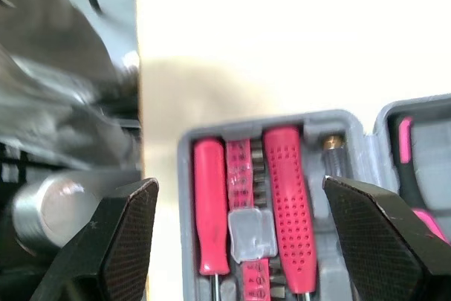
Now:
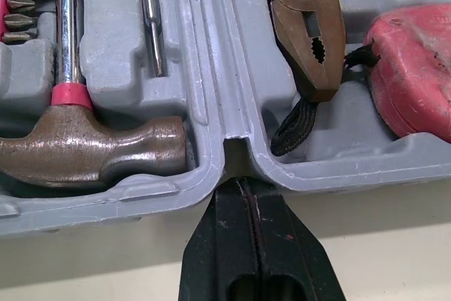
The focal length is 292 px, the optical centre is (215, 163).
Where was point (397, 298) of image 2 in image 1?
out of view
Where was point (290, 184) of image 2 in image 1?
out of view
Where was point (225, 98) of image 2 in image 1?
out of view
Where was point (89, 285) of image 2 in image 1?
out of view
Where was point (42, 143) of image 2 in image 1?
out of view
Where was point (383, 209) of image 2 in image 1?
out of view
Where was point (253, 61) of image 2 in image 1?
out of view
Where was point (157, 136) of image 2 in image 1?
out of view
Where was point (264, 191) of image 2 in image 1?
out of view
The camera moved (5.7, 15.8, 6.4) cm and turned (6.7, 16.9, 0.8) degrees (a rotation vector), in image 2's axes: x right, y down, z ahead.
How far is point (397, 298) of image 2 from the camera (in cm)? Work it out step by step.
Match in image 1: out of view, so can't triangulate
Depth by eye ≈ 9.1 cm
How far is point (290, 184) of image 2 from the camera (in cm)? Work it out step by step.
Match in image 1: out of view, so can't triangulate
Depth by eye ≈ 8.3 cm
